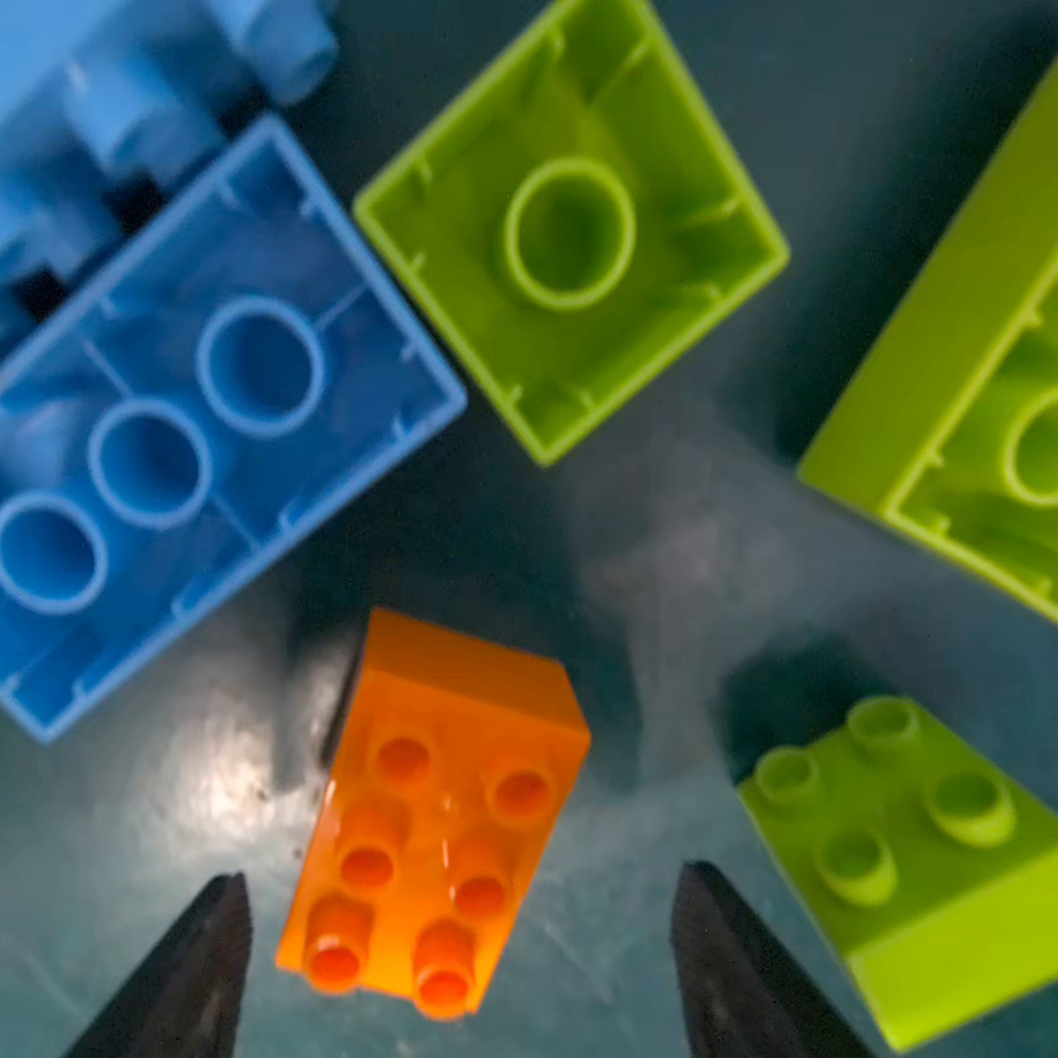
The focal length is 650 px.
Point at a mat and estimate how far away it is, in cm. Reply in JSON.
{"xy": [610, 563], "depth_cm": 10.1}
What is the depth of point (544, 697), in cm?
9.2
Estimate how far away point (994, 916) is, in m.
0.08
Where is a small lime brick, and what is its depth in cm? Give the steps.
Position in the image: (933, 864)
Edges: (817, 923), (1036, 799)
Size in pixels = sqrt((1036 - 817)**2 + (923 - 799)**2) = 252 px
True size ~ 3.1 cm
Distance from the camera = focal length * true size / size in pixels = 650 * 3.1 / 252 = 8.0 cm
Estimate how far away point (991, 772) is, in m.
0.09
